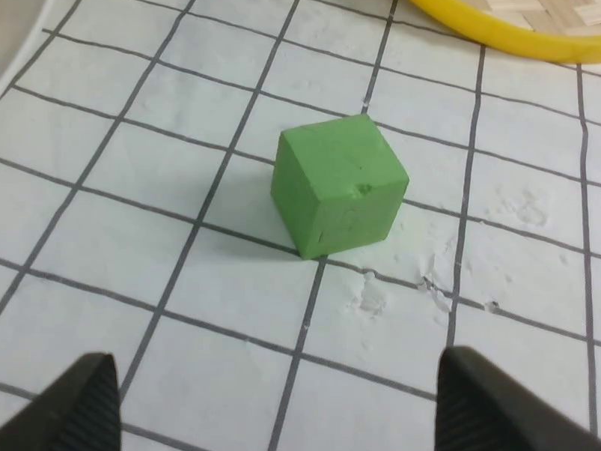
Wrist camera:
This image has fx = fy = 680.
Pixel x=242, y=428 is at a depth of 20 cm.
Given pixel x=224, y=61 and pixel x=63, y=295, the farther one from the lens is pixel x=224, y=61.
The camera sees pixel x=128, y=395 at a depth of 20 cm.
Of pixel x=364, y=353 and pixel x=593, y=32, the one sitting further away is pixel x=593, y=32.
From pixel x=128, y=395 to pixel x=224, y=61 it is 17 cm.
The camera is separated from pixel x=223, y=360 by 22 cm.
